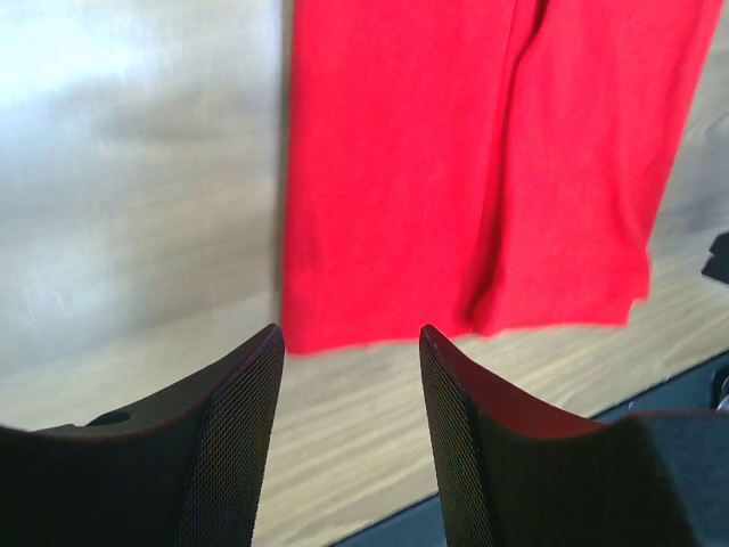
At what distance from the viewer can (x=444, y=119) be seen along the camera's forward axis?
7.76 inches

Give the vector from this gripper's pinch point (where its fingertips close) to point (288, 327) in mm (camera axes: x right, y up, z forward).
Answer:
(-29, -3, 52)

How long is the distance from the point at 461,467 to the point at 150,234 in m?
0.146

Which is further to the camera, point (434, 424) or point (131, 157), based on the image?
point (131, 157)

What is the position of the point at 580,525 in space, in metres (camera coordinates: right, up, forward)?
(0.021, -0.024, 0.043)

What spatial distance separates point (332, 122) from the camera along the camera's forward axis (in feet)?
0.590

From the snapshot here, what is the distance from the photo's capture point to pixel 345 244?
0.200 m

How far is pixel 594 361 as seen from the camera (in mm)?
305

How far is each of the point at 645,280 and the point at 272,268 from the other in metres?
0.235

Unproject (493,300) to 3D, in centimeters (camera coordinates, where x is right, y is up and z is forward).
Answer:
(6.5, -1.1, 22.8)

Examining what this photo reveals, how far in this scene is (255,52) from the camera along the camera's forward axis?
16.6cm

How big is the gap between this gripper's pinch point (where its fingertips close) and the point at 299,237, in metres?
0.060

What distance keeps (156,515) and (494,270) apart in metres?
0.198

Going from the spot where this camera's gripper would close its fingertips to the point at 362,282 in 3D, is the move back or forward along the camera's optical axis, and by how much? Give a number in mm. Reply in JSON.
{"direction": "forward", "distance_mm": 61}

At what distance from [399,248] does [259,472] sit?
4.88 inches

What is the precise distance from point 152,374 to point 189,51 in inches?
5.11

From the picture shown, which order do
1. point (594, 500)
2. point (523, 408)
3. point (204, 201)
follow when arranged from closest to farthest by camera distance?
point (594, 500) < point (523, 408) < point (204, 201)

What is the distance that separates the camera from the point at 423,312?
0.229 meters

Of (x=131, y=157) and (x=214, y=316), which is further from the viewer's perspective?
(x=214, y=316)

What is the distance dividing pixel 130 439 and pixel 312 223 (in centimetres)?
14.2

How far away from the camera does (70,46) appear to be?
0.475 feet

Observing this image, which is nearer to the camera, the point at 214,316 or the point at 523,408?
the point at 523,408

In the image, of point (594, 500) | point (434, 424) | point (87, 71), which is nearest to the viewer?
point (594, 500)

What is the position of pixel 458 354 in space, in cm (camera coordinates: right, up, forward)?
(2.3, -1.9, 11.3)

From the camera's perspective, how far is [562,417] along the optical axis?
72 millimetres

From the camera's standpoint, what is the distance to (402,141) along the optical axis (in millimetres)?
194

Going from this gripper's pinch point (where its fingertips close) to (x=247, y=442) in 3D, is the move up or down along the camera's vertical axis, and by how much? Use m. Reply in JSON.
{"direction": "down", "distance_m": 0.020}
